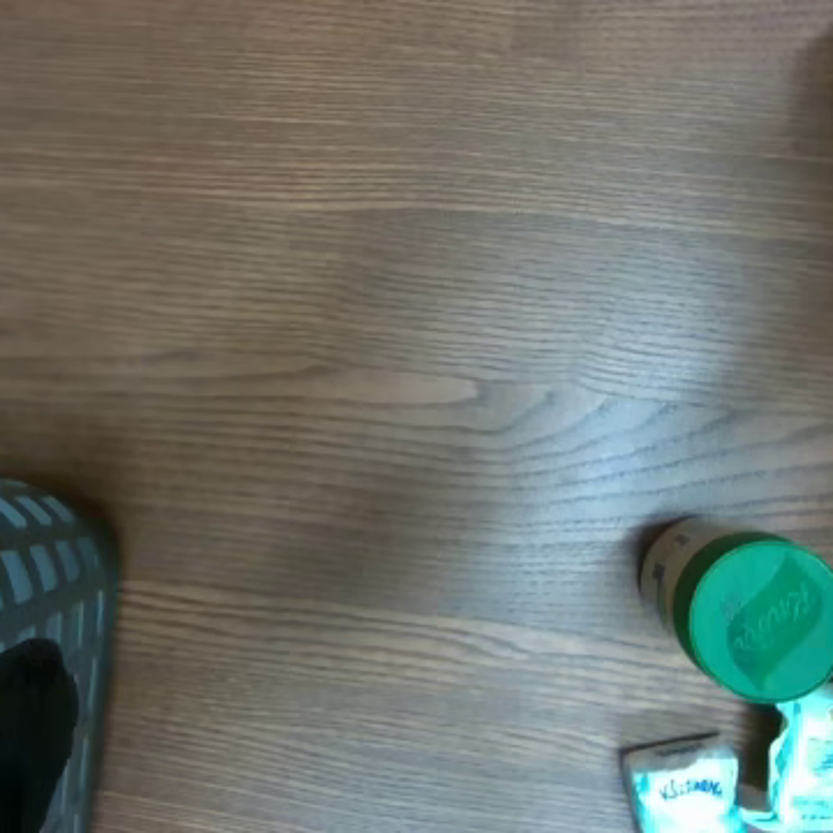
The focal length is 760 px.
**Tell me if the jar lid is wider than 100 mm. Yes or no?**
No.

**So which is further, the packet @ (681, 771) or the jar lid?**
The packet.

